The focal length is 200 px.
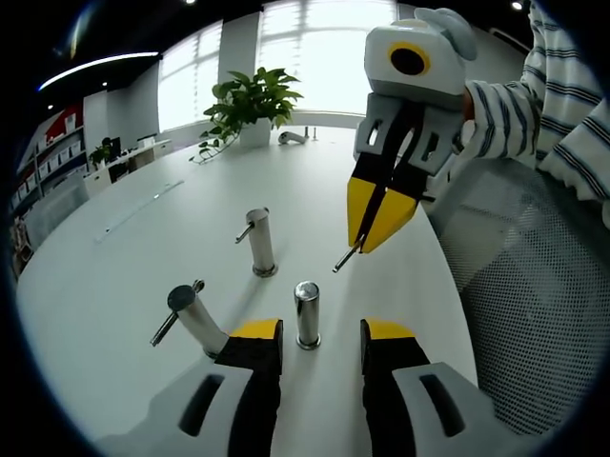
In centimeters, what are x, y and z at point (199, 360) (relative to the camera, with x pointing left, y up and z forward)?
(9.0, -9.7, 11.1)

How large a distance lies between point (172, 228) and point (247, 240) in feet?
0.46

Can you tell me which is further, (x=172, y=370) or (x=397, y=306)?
(x=397, y=306)

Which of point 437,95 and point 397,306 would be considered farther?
point 397,306

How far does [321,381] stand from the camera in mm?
111

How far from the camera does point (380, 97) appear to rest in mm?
135

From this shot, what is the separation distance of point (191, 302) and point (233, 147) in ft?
2.94

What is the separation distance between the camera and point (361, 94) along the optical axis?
1.89m

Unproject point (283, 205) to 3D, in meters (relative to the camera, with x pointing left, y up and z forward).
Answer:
(0.056, 0.045, 0.320)

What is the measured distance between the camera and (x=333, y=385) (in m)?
0.11

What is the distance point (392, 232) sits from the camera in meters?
0.12

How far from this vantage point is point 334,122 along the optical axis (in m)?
2.06

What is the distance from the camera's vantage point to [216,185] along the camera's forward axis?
1.314 feet

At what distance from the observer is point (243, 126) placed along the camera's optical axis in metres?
0.66

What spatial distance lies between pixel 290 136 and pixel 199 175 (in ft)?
1.57

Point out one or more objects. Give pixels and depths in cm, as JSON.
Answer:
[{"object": "bare pin", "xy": [306, 313], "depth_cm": 10.6}]

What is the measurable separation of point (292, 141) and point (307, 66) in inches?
69.64

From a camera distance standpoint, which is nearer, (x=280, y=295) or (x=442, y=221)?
(x=280, y=295)
